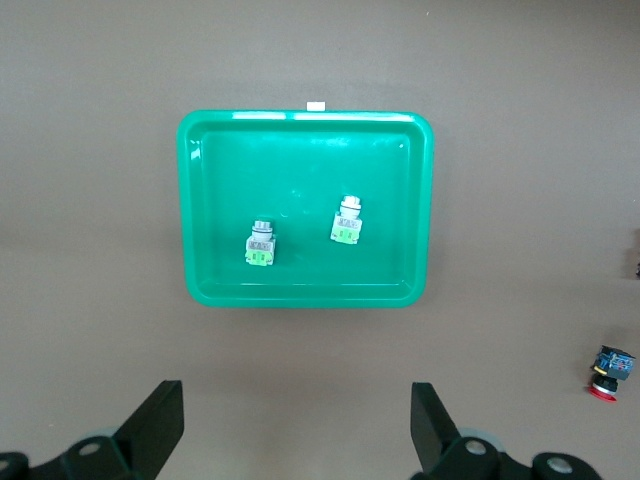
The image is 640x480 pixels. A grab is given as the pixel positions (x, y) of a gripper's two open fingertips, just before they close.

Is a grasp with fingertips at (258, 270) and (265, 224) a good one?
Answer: No

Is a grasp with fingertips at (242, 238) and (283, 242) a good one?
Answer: Yes

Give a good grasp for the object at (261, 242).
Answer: [[242, 240], [283, 241]]

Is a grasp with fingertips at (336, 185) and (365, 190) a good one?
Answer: No

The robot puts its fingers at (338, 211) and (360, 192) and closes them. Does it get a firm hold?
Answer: No

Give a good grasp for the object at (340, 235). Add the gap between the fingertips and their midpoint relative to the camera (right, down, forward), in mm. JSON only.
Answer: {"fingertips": [[327, 213], [367, 222]], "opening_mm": 57, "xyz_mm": [34, -36, 540]}

